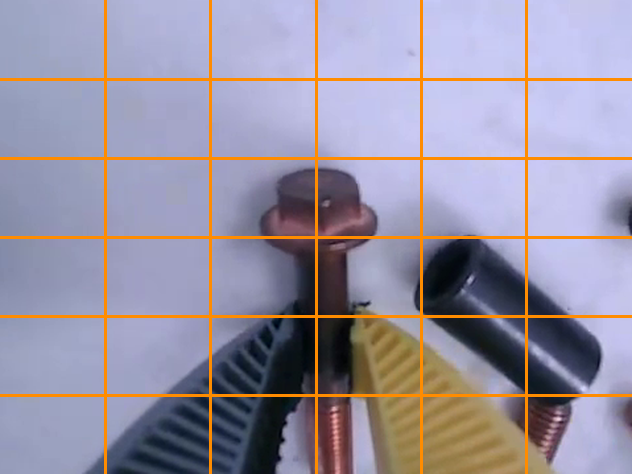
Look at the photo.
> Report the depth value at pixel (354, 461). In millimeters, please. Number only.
139
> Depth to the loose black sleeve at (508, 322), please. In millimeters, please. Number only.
110
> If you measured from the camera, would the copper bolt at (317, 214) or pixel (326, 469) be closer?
copper bolt at (317, 214)
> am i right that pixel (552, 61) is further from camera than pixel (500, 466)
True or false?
True.
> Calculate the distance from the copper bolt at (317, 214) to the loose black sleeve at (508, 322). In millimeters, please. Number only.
42
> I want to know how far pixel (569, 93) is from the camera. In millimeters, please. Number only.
111
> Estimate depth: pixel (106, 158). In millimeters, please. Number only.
118
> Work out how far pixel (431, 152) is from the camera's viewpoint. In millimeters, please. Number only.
115
